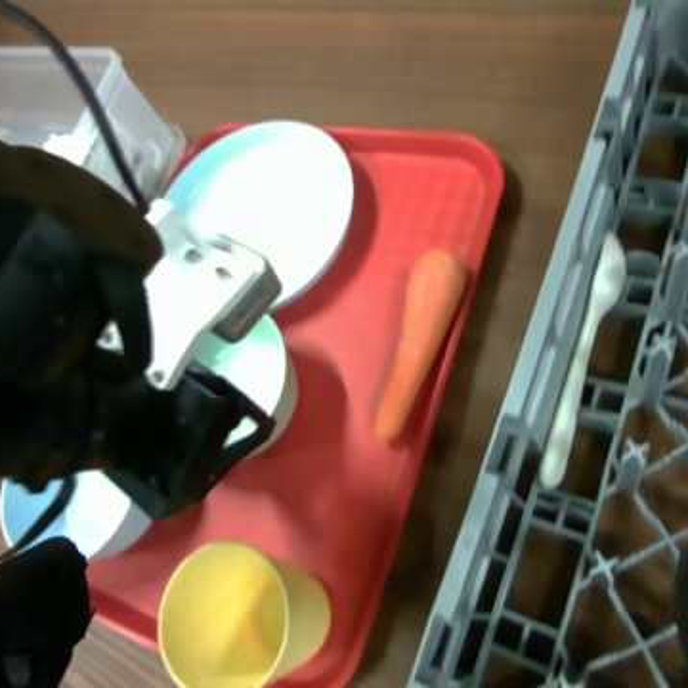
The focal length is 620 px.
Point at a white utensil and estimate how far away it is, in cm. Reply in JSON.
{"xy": [610, 264], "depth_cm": 36.3}
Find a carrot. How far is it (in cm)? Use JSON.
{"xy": [442, 274], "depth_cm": 40.3}
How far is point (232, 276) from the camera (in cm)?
28.6
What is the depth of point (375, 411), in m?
0.42
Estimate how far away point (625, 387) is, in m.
0.36
